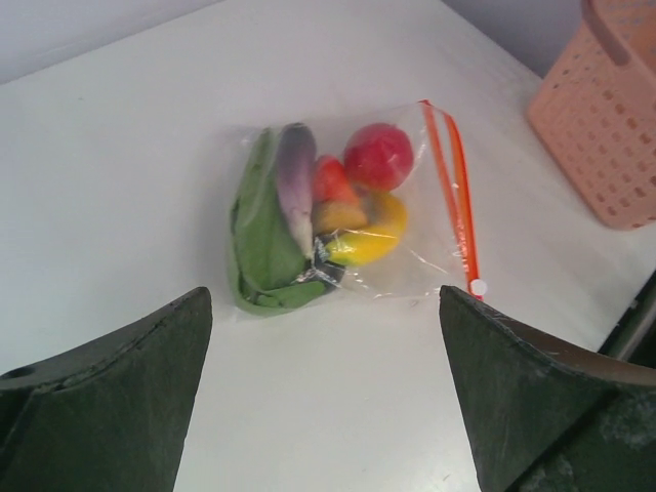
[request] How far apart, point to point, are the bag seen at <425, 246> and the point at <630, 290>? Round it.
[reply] Around 27 centimeters.
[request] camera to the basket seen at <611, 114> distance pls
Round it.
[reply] Around 46 centimeters.
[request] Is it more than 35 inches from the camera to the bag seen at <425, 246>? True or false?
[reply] False.
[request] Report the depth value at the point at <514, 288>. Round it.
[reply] Around 47 centimeters.
